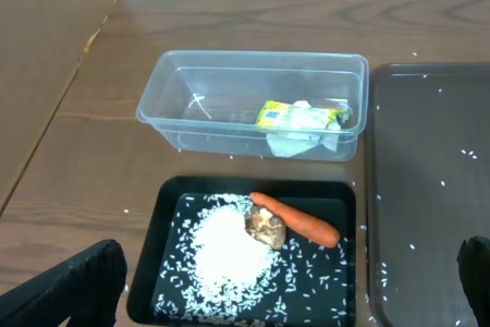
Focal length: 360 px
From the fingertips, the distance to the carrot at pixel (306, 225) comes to 37.0 centimeters.
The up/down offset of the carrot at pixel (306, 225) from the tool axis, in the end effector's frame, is 23.6 centimeters down.
